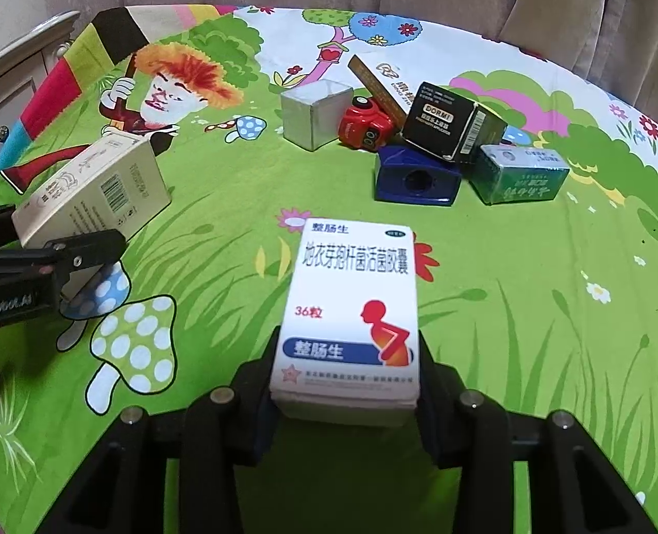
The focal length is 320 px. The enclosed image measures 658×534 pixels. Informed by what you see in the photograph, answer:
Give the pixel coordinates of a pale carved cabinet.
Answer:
[10, 69]

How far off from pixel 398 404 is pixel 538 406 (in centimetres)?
7.6

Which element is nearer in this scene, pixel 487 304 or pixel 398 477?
pixel 398 477

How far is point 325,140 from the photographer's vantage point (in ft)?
0.73

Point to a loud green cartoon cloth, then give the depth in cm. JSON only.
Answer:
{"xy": [524, 306], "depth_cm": 13.5}

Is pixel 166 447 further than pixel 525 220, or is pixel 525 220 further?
pixel 525 220

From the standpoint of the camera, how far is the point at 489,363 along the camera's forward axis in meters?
0.12

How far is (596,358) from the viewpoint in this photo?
4.39 inches

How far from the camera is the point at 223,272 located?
0.15 meters

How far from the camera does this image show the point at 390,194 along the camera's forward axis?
18.1 centimetres

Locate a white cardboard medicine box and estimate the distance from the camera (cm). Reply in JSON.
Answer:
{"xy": [353, 310], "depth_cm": 9.4}

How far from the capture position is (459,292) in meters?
0.14

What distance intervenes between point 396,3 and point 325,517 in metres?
0.51

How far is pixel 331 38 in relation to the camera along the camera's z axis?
339 millimetres

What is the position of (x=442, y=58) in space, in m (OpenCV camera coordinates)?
(0.135, -0.254, 0.309)

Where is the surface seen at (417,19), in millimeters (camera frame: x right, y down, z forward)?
(114, -333, 319)

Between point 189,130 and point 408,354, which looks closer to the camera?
point 408,354

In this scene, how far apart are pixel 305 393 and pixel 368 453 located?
4.3 centimetres

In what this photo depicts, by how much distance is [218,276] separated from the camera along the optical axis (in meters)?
0.15
